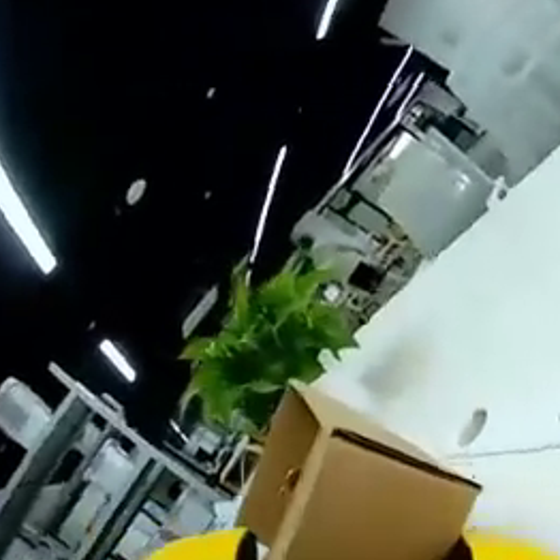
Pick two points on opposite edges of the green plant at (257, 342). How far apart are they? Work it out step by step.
Real size ≈ 32.0 cm
Endpoints: (197, 398), (328, 276)
Size in the image = √((328 - 197)² + (398 - 276)²) = 179 px
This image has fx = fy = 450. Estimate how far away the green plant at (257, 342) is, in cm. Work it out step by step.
Distance = focal length · real size / size in the image = 450 · 32.0 / 179 = 80.4 cm
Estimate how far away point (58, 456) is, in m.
2.545
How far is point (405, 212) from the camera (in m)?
1.845
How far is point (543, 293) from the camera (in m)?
0.445
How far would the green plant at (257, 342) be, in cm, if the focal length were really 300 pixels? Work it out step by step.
Distance = focal length · real size / size in the image = 300 · 32.0 / 179 = 53.6 cm
